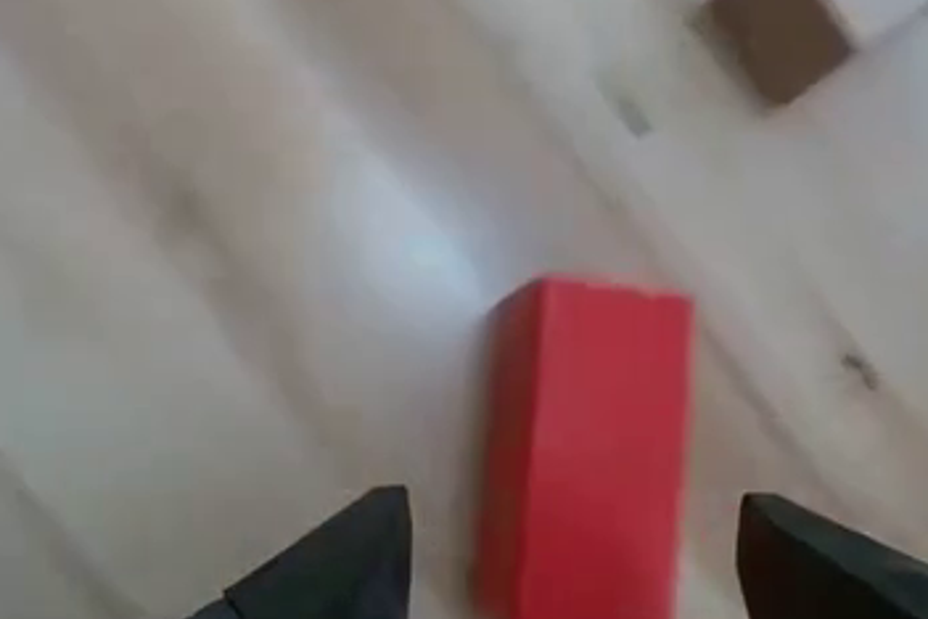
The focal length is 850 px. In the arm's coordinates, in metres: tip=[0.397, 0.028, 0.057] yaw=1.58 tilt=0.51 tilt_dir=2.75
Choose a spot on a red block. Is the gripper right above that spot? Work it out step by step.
Red block: at (585, 493)
Spot straight below the gripper: (528, 512)
Offset right in the image ≈ 0.010 m
Offset up in the image ≈ 0.003 m
Image right, in the arm's axes = (cos(yaw), sin(yaw)) = (cos(1.58), sin(1.58)) = (-0.009, 1.000)
Image up, in the arm's axes = (-sin(yaw), cos(yaw)) = (-1.000, -0.009)
Move = offset right · image right + offset up · image up = 0.010 · (-0.009, 1.000) + 0.003 · (-1.000, -0.009) = (-0.003, 0.010) m
Goal = tip + move = (0.397, 0.028) + (-0.003, 0.010) = (0.394, 0.038) m
Length of the move = √((-0.003)² + 0.010²) = 0.010 m
Lined up (within 0.02 m)? 0.010 < 0.02, so yes
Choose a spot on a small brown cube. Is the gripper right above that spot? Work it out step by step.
Small brown cube: at (781, 17)
Spot straight below the gripper: (528, 512)
Offset right in the image ≈ 0.055 m
Offset up in the image ≈ 0.097 m
Image right, in the arm's axes = (cos(yaw), sin(yaw)) = (cos(1.58), sin(1.58)) = (-0.009, 1.000)
Image up, in the arm's axes = (-sin(yaw), cos(yaw)) = (-1.000, -0.009)
Move = offset right · image right + offset up · image up = 0.055 · (-0.009, 1.000) + 0.097 · (-1.000, -0.009) = (-0.097, 0.054) m
Goal = tip + move = (0.397, 0.028) + (-0.097, 0.054) = (0.300, 0.082) m
Length of the move = √((-0.097)² + 0.054²) = 0.111 m
Lined up (within 0.02 m)? 0.111 ≥ 0.02, so no
